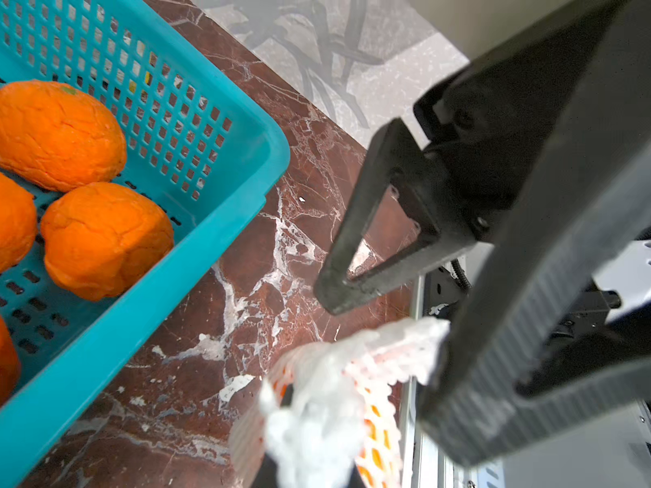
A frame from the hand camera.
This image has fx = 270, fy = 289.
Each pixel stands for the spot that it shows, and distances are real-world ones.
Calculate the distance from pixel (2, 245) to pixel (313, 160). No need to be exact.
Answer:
Approximately 31 centimeters.
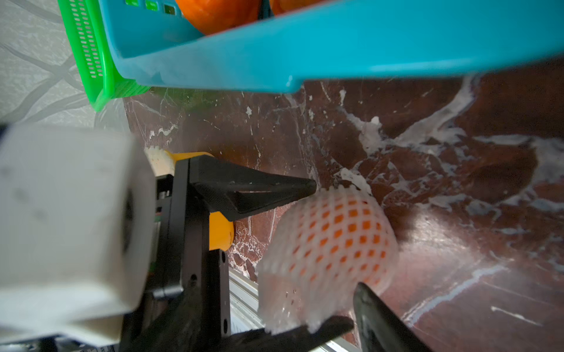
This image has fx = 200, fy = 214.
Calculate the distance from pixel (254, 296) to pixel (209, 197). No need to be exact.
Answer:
Approximately 22 centimeters.
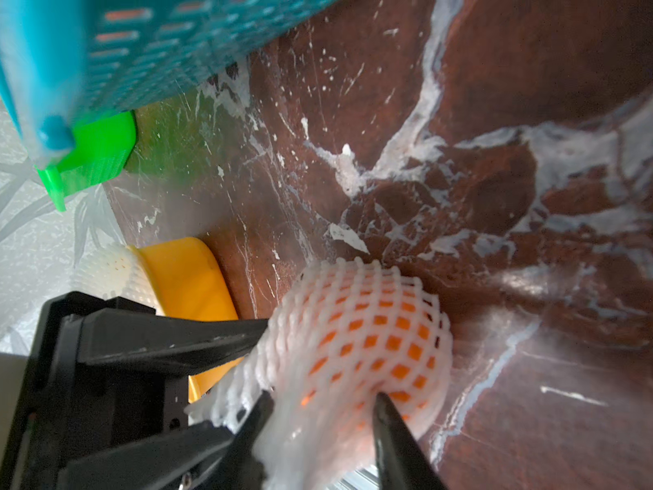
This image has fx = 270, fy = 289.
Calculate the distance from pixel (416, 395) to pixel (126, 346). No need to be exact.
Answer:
Approximately 11 centimeters.
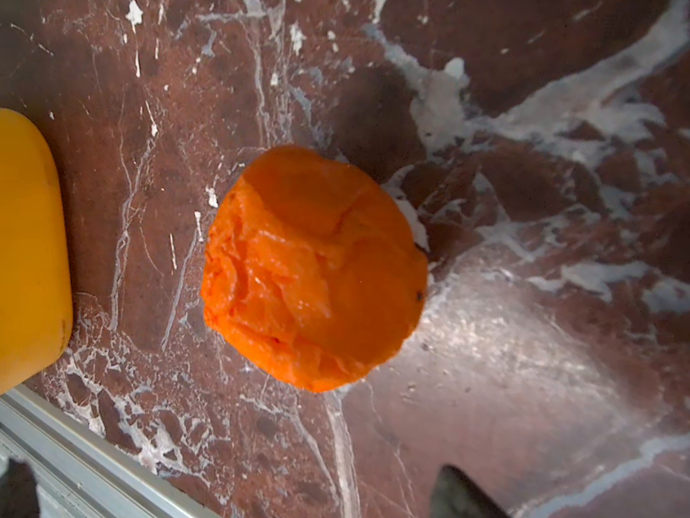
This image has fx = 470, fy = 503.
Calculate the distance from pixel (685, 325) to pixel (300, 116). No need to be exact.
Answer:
Approximately 11 centimeters.
